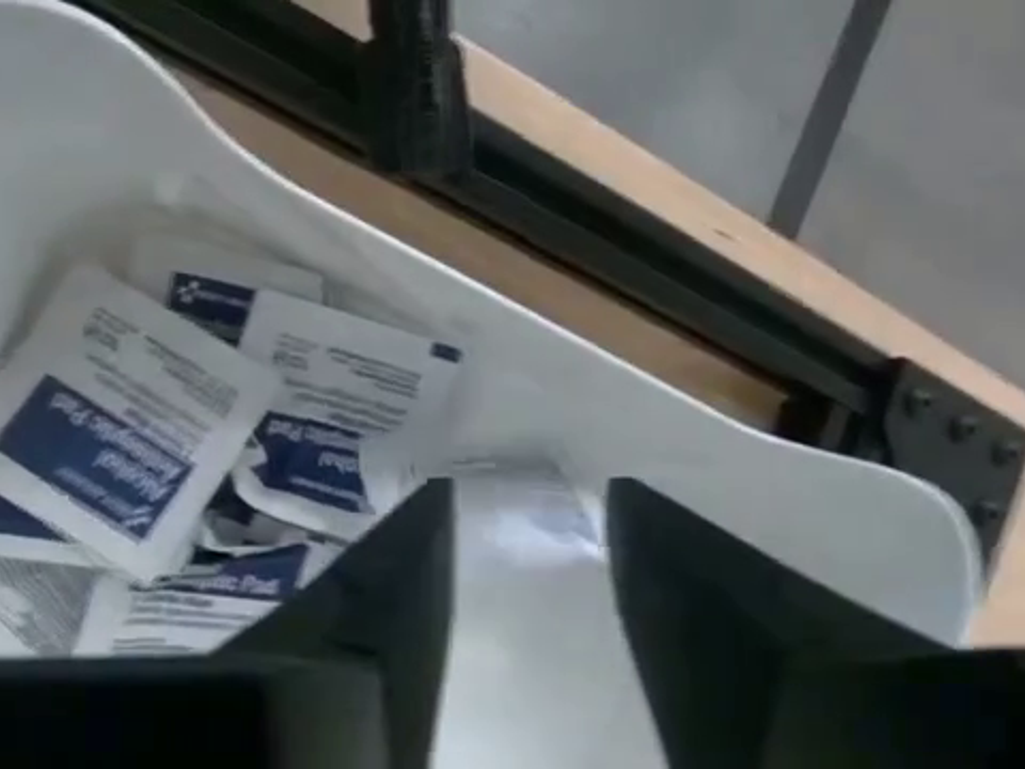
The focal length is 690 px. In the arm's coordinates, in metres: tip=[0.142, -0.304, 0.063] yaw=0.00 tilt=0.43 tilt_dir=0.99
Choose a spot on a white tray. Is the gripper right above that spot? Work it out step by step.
White tray: at (635, 406)
Spot straight below the gripper: (453, 457)
Error right in the picture ≈ 0.030 m
Error up in the picture ≈ 0.014 m
Picture right, in the arm's axes = (cos(yaw), sin(yaw)) = (cos(0.00), sin(0.00)) = (1.000, 0.000)
Picture up, in the arm's axes = (-sin(yaw), cos(yaw)) = (0.000, 1.000)
Move = error right · picture right + error up · picture up = 0.030 · (1.000, 0.000) + 0.014 · (0.000, 1.000) = (0.030, 0.014) m
Target = tip + move = (0.142, -0.304) + (0.030, 0.014) = (0.172, -0.290) m
Length of the move = √(0.030² + 0.014²) = 0.033 m
Lined up (within 0.02 m)? 0.033 ≥ 0.02, so no
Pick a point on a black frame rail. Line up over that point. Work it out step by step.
Black frame rail: at (590, 193)
Spot straight below the gripper: (453, 457)
Error right in the picture ≈ 0.031 m
Error up in the picture ≈ 0.065 m
Picture right, in the arm's axes = (cos(yaw), sin(yaw)) = (cos(0.00), sin(0.00)) = (1.000, 0.000)
Picture up, in the arm's axes = (-sin(yaw), cos(yaw)) = (0.000, 1.000)
Move = error right · picture right + error up · picture up = 0.031 · (1.000, 0.000) + 0.065 · (0.000, 1.000) = (0.031, 0.065) m
Target = tip + move = (0.142, -0.304) + (0.031, 0.065) = (0.173, -0.239) m
Length of the move = √(0.031² + 0.065²) = 0.072 m
Already lined up (within 0.02 m)? 0.072 ≥ 0.02, so no
